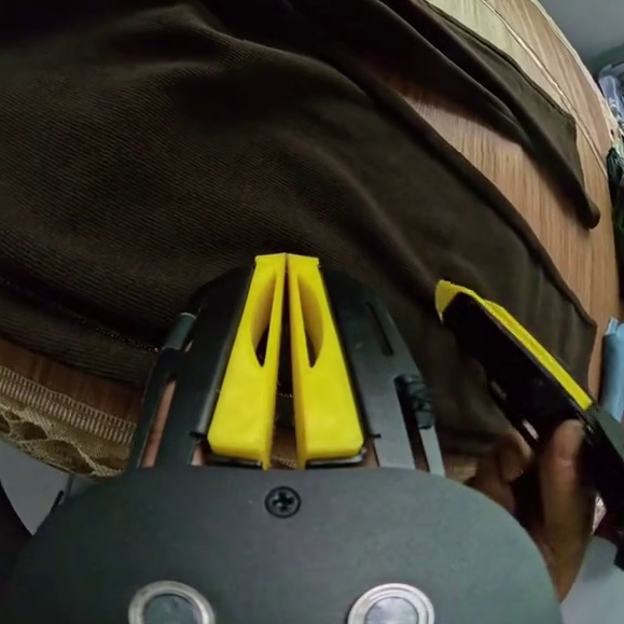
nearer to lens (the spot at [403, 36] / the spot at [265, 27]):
The spot at [265, 27].
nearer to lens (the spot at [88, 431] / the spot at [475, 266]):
The spot at [88, 431].
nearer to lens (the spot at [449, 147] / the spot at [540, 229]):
The spot at [449, 147].
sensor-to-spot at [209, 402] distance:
71 mm.
